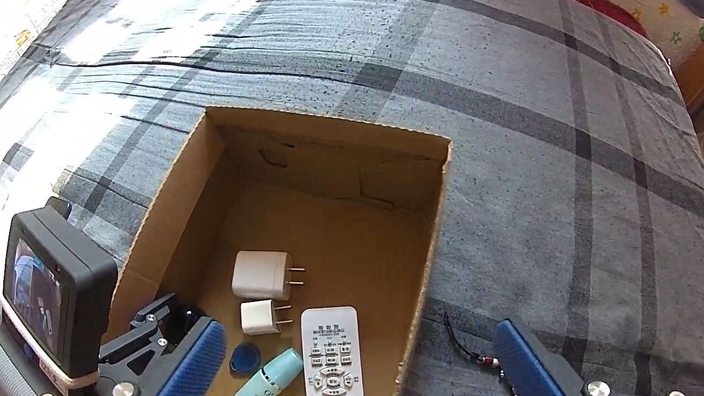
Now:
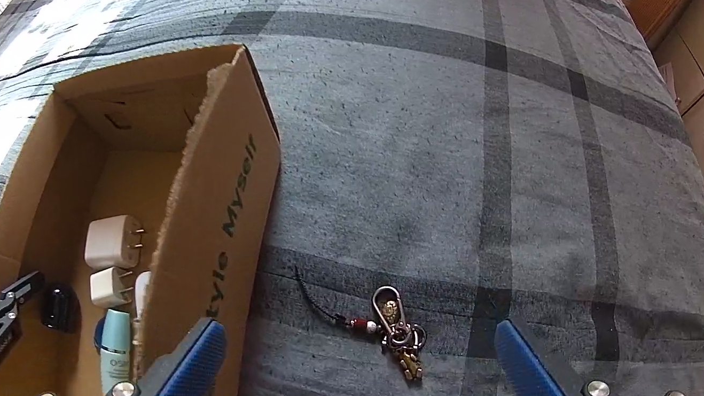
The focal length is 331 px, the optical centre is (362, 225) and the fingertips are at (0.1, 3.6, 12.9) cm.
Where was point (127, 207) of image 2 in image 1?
[272, 241]
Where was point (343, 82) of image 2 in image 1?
[472, 157]
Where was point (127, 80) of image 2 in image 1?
[318, 133]
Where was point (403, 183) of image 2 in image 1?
[520, 254]
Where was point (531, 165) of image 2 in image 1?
[605, 245]
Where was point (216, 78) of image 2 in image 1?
[445, 173]
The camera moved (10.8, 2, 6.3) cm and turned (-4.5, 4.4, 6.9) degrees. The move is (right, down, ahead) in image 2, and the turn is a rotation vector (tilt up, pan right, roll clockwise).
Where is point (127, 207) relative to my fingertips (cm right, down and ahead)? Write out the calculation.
Match in image 1: (272, 241)
Lens distortion: too large to triangulate
Estimated depth ≈ 25.2 cm
Right of the camera ≈ -22.1 cm
Down from the camera ≈ -1.7 cm
From the fingertips = (right, down, depth) - fingertips = (-22.1, -1.7, 25.2) - (0.1, 3.6, 12.9) = (-22.2, -5.3, 12.3) cm
Between the fingers? no
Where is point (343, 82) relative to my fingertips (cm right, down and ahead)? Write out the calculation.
Match in image 1: (472, 157)
Lens distortion: too large to triangulate
Estimated depth ≈ 30.6 cm
Right of the camera ≈ -1.9 cm
Down from the camera ≈ -14.2 cm
From the fingertips = (right, down, depth) - fingertips = (-1.9, -14.2, 30.6) - (0.1, 3.6, 12.9) = (-2.0, -17.8, 17.7) cm
Between the fingers? no
